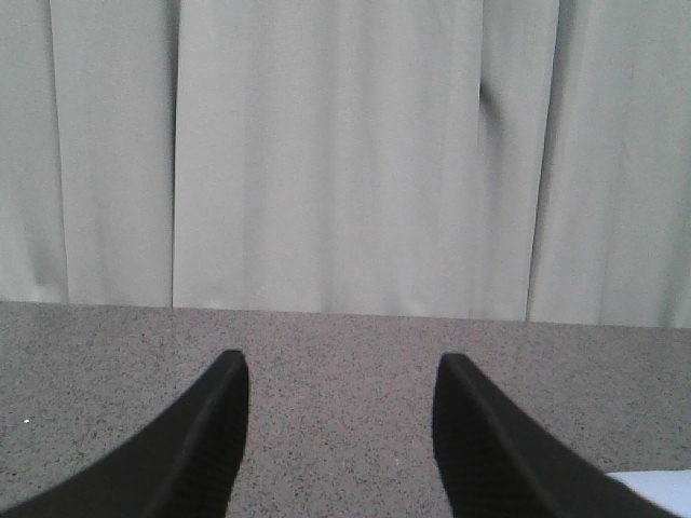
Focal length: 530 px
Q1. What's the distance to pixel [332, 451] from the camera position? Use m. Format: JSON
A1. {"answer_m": 0.406}

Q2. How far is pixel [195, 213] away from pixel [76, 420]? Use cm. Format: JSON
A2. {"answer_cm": 24.7}

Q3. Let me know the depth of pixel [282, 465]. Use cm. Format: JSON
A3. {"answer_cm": 38.8}

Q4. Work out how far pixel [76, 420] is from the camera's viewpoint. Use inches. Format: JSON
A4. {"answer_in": 16.7}

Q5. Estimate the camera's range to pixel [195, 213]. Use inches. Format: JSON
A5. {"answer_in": 23.5}

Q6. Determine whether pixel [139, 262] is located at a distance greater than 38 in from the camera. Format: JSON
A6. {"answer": false}

